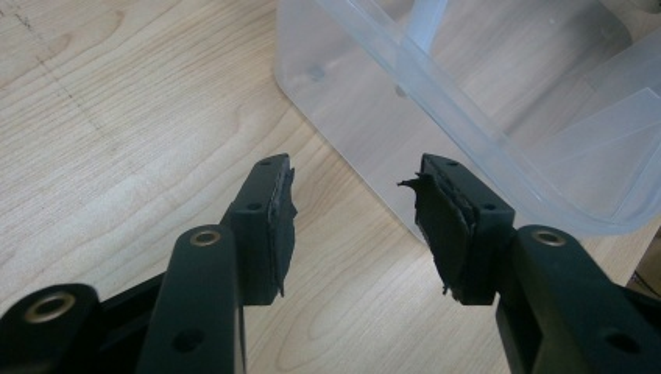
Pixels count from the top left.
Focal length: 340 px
[request] Quick check: how far is the spot at x=571, y=58 from the spot at x=106, y=31, in millimetres?
[reply] 352 mm
[request] I want to know how far the spot at x=63, y=334 is from the spot at x=396, y=248. (Unit: millimetres)
[reply] 173 mm
[request] If I'm looking through this camera, how far away is the spot at x=106, y=31, in millimetres?
[reply] 207 mm
[request] How far does the camera sit from the spot at x=63, y=334, in millimetres?
[reply] 52 mm
[request] Give me the range from the camera to the spot at x=395, y=315. (Unit: millimetres)
[reply] 192 mm
[request] Does the spot at x=571, y=58 lie farther from the camera than the spot at x=245, y=206?
[reply] yes
[request] How far is the spot at x=438, y=304 from me, looking through this camera, in millimetres?
[reply] 200 mm
[request] Depth estimate for the spot at x=396, y=248, please. (Unit: millimetres)
[reply] 204 mm
